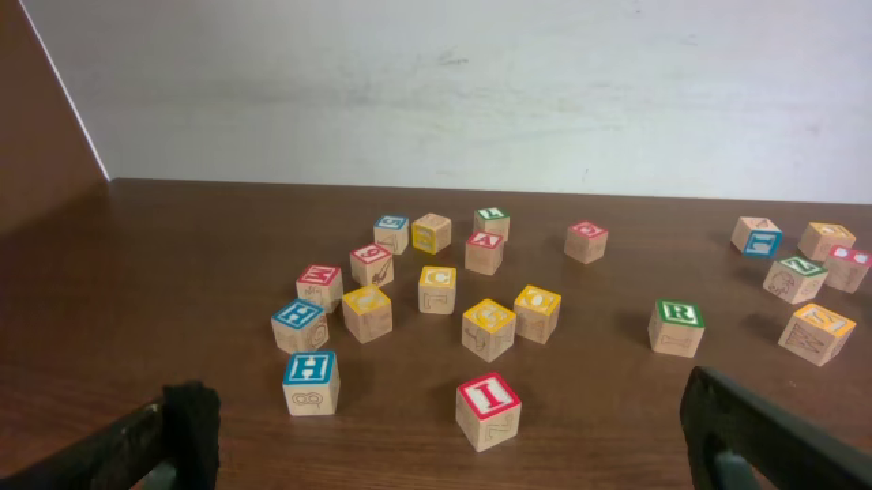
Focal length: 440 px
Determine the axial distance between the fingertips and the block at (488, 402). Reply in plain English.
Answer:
Only counting the approach direction, the block at (488, 402) is forward of the fingertip plane by 13.1 centimeters.
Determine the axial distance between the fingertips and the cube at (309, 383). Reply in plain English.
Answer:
Only counting the approach direction, the cube at (309, 383) is forward of the fingertip plane by 14.4 centimeters.
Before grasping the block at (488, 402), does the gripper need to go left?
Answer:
No
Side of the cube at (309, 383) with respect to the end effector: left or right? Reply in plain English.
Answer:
With respect to the fingers, the cube at (309, 383) is located on the left.
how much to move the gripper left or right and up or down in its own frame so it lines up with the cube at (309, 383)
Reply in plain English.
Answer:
In the gripper's own frame, pointing the fingers straight at the cube at (309, 383) calls for a shift of 8.0 centimeters left and 13.1 centimeters down.
